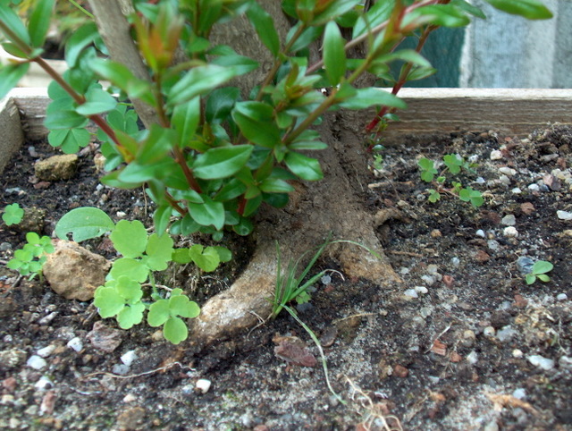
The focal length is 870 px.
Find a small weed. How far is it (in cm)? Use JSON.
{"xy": [441, 178], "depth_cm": 42.9}
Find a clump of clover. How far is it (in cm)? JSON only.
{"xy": [141, 271], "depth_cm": 34.0}
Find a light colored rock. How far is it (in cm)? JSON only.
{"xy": [75, 271], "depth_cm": 35.9}
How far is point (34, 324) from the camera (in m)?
0.345
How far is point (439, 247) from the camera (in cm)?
39.5
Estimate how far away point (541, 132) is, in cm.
48.0
